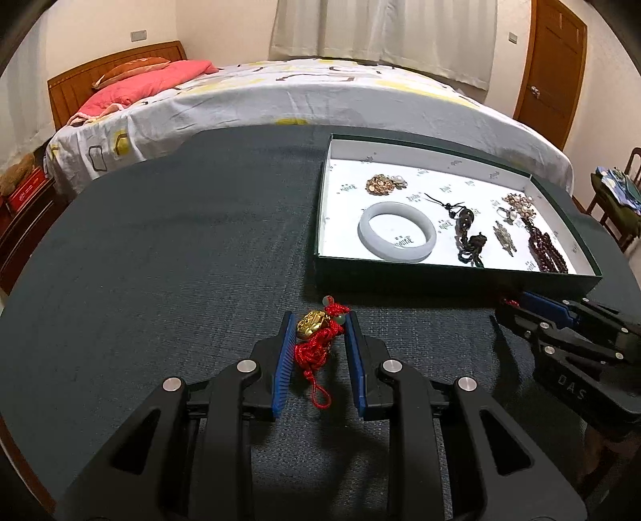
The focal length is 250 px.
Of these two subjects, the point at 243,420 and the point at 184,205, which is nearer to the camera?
the point at 243,420

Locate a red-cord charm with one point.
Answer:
(317, 345)

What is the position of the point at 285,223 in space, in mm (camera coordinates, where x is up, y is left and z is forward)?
(32, 31, 216)

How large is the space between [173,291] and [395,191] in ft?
0.772

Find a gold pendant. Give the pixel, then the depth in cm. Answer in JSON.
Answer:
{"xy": [311, 323], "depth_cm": 11.8}

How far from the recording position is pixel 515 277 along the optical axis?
0.463ft

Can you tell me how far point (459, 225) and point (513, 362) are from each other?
0.135 meters

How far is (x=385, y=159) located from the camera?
0.296 meters

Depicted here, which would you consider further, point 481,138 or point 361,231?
point 481,138

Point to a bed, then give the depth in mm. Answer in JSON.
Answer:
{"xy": [321, 92], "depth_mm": 445}

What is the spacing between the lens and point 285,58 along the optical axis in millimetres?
1347

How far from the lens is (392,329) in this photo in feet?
0.494

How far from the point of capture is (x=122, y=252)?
0.188 metres

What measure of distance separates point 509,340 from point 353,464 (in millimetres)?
141

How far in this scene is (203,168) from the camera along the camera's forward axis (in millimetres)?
291

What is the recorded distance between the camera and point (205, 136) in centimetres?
42.8

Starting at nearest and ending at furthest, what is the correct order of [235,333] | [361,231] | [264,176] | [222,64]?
[235,333] < [361,231] < [264,176] < [222,64]

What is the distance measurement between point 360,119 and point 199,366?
0.518 metres

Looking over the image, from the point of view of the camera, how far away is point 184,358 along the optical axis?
5.15 inches

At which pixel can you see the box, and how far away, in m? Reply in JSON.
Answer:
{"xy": [440, 277], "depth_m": 0.146}

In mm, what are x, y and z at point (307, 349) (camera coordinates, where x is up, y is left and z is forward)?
(-43, 6, 112)
